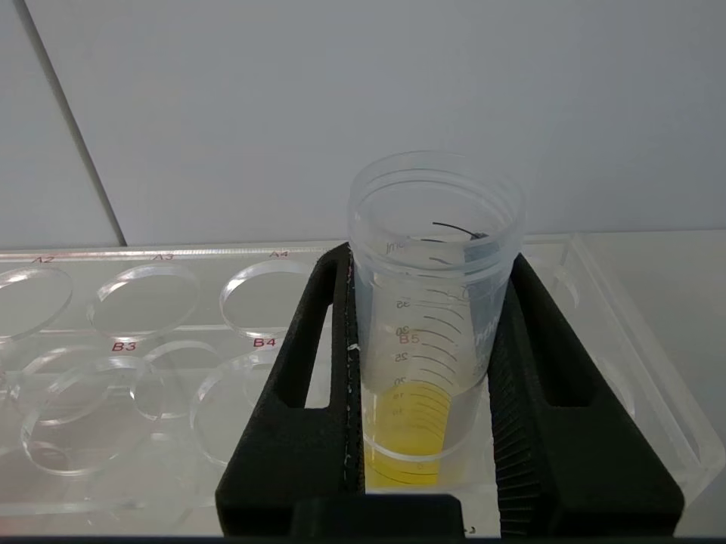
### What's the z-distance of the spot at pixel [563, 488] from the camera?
About 3.0 in

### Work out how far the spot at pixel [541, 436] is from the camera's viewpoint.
About 3.4 in

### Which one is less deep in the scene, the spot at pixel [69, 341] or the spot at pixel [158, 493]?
The spot at pixel [158, 493]

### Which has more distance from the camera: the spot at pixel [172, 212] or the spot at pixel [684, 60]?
The spot at pixel [172, 212]

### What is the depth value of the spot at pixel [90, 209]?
About 10.3 in

